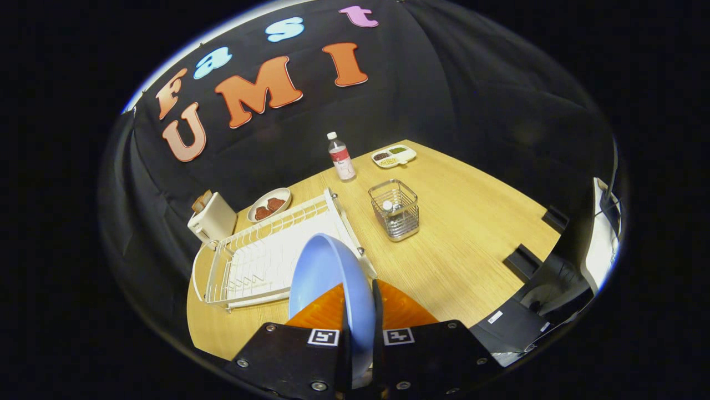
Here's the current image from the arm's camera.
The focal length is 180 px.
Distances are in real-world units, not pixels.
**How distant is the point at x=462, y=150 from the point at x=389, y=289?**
roughly 1.045 m

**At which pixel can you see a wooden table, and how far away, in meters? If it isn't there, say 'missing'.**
x=471, y=234, 0.299 m

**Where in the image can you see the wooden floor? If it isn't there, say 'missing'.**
missing

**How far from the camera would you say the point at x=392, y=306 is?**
I'd say 0.094 m.

